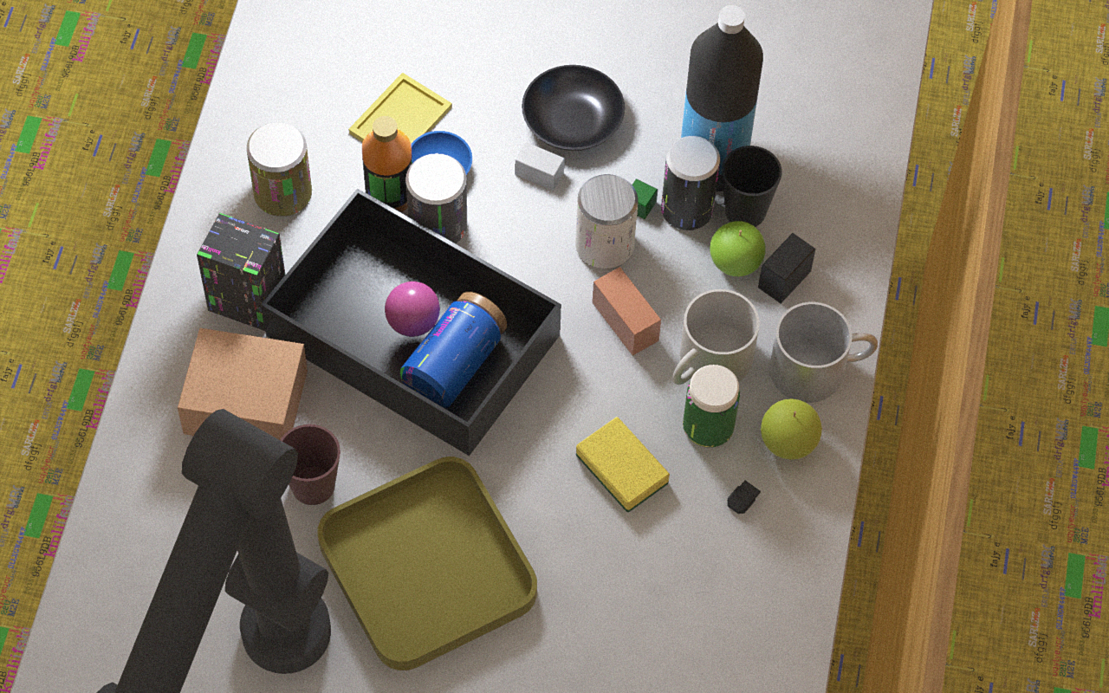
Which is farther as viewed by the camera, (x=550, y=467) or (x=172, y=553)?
(x=550, y=467)

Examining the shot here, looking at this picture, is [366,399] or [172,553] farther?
[366,399]

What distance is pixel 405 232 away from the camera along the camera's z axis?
3.080m

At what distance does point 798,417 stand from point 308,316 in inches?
24.22

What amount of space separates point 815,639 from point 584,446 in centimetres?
35.5

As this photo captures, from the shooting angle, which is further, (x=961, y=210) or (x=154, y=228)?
(x=154, y=228)

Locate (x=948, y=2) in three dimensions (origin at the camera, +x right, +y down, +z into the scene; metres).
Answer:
(0.656, -0.573, 4.149)

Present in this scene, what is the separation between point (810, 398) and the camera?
9.878 ft

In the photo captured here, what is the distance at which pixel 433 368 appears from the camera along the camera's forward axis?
294.8 centimetres

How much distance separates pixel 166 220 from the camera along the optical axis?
10.280 ft

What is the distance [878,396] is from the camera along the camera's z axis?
3778mm

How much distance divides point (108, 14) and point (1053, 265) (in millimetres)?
1587

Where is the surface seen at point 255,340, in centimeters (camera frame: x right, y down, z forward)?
(-35.7, -0.8, 297.3)

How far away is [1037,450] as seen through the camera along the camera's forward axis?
3.737 m

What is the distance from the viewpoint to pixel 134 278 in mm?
3857

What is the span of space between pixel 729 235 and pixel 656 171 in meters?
0.171

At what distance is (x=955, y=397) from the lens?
285.9cm
